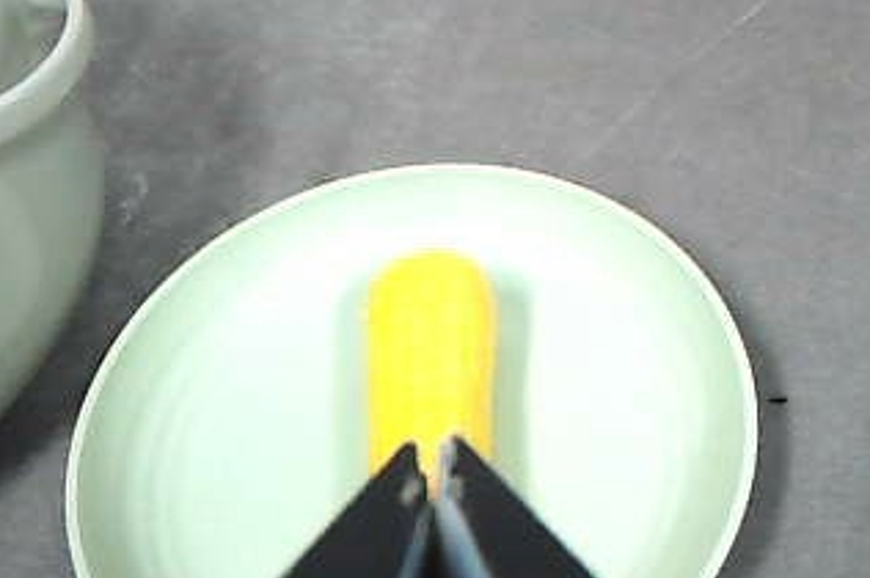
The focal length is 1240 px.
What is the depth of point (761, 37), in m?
0.481
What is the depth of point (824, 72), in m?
0.461
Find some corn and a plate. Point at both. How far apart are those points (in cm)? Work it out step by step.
Corn: at (436, 345), depth ≈ 35.6 cm
Plate: at (194, 433), depth ≈ 39.2 cm
Offset in the image plane ≈ 8.3 cm
Depth offset = 39.2 - 35.6 = 3.6 cm
Straight-line distance = √(offset in the image plane² + depth offset²) = √(8.3² + 3.6²) = 9.0 cm
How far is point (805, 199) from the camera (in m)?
0.423
